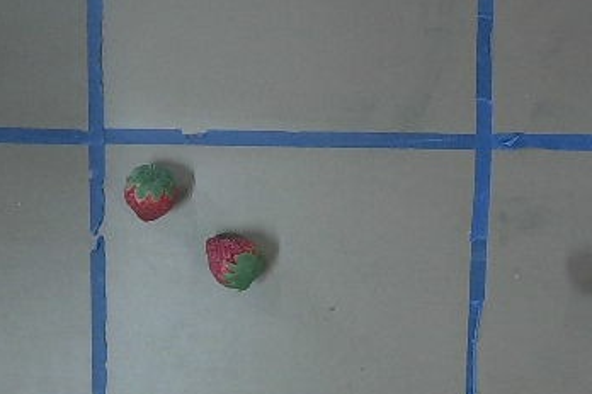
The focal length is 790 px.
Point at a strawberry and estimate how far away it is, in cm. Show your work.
Position in the image: (235, 262)
Endpoints: (212, 238), (253, 279)
Size in the image = √((253 − 212)² + (279 − 238)²) = 58 px
True size ≈ 3.6 cm
Depth = focal length × true size ÷ size in the image = 790 × 3.6 ÷ 58 = 49.0 cm
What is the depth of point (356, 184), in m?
0.495
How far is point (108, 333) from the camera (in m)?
0.509
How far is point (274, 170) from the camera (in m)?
0.496
